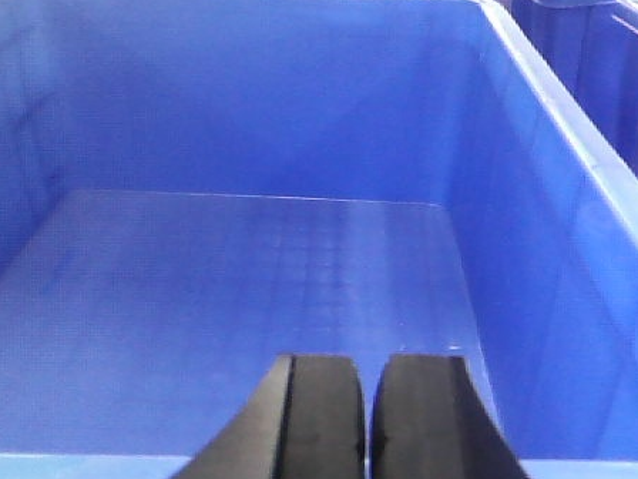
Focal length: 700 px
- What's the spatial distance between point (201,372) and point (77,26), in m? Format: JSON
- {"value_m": 0.255}
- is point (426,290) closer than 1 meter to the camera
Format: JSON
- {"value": true}
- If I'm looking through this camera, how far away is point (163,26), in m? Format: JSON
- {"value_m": 0.478}
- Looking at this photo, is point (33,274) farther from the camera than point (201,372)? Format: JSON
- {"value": true}
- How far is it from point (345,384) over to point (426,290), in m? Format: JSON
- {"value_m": 0.342}
